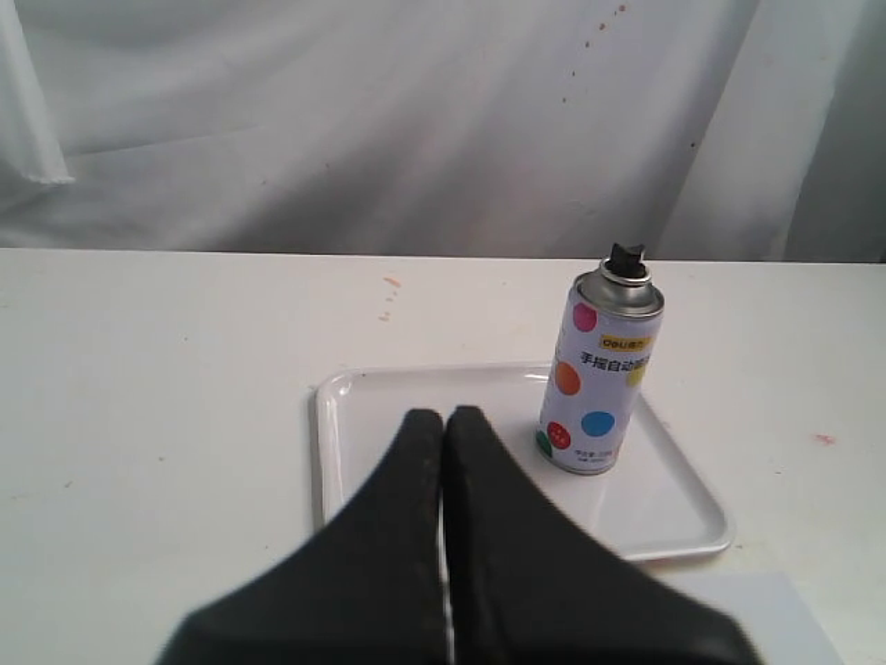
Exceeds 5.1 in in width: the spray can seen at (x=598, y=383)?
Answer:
No
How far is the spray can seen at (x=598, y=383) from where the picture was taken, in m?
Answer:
Around 0.446 m.
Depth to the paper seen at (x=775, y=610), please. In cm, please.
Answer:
I'd estimate 40.6 cm.
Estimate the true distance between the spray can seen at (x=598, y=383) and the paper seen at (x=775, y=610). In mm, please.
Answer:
165 mm
